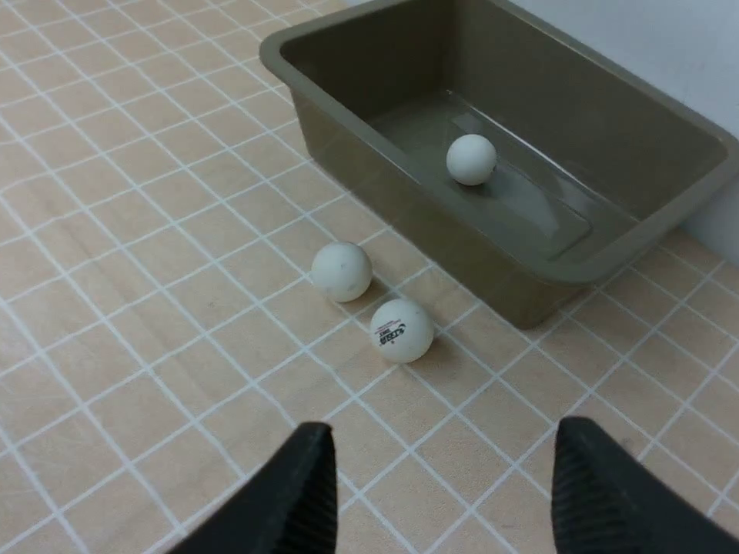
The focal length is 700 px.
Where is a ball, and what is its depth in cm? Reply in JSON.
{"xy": [399, 322], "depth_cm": 42.3}
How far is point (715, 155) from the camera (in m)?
0.504
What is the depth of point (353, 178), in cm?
52.9
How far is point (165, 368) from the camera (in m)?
0.424
